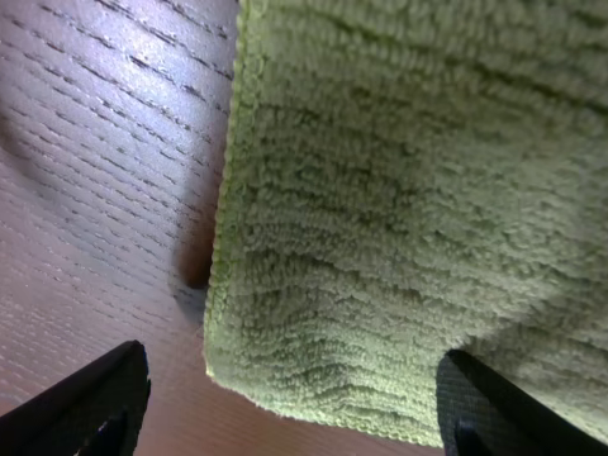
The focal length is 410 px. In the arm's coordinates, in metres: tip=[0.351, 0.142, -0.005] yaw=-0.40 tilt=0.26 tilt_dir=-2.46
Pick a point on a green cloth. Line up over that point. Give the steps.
Green cloth: pixel (460, 198)
Spot straight below the gripper: (290, 376)
Error right in the image ~ 0.027 m
Error up in the image ~ 0.048 m
Image right, in the arm's axes = (cos(yaw), sin(yaw)) = (cos(-0.40), sin(-0.40)) = (0.921, -0.389)
Image up, in the arm's axes = (-sin(yaw), cos(yaw)) = (0.389, 0.921)
Move = error right * image right + error up * image up = 0.027 * (0.921, -0.389) + 0.048 * (0.389, 0.921) = (0.044, 0.034) m
New position = tip + move = (0.351, 0.142) + (0.044, 0.034) = (0.395, 0.176) m
Length of the move = sqrt(0.044**2 + 0.034**2) = 0.056 m
Lined up before moving (within 0.02 m)? 0.056 >= 0.02, so no
